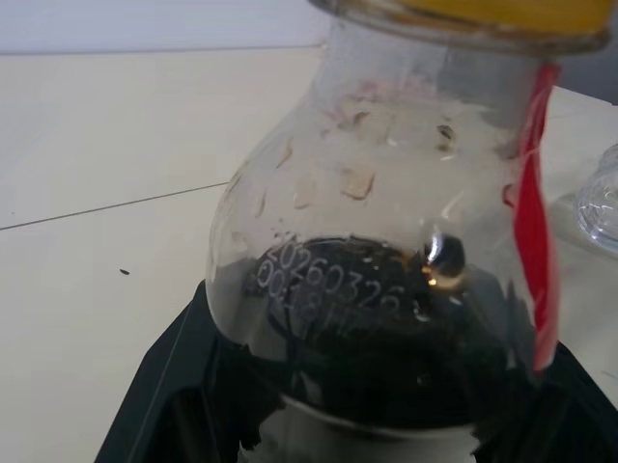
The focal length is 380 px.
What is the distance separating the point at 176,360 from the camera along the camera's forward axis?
0.208 feet

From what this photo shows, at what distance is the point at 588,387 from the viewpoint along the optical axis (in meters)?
0.066

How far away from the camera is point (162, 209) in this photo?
24.1 centimetres

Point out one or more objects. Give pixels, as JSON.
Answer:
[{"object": "bottle", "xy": [387, 289]}]

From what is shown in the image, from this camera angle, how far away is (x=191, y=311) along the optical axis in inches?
2.85

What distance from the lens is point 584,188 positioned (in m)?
0.314

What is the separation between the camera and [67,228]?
0.220 m

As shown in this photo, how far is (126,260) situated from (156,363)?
0.157m

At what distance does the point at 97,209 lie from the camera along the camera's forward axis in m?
0.238

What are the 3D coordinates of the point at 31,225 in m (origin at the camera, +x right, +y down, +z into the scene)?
(-0.162, -0.005, 0.218)

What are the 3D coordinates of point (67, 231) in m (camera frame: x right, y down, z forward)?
(-0.140, -0.002, 0.218)

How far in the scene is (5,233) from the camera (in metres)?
0.210

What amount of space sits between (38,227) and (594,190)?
0.399 m
